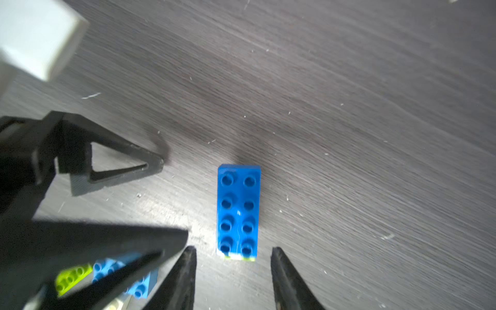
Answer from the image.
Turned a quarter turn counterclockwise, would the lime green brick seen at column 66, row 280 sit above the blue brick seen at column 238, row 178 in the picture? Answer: No.
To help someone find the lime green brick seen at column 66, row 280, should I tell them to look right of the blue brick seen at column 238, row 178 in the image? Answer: No.
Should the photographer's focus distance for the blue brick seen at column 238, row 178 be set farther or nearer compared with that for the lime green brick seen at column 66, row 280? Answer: Nearer.
